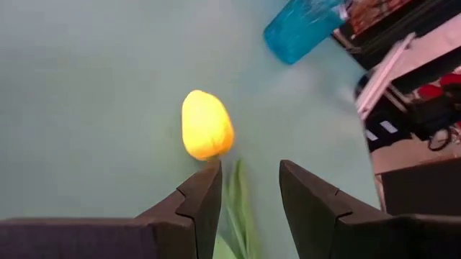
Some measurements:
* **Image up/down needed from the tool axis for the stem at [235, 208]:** down
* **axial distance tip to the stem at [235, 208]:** 36 mm
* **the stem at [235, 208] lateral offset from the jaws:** left: 8 mm
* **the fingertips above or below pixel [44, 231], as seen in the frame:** above
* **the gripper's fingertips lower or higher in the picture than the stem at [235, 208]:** higher
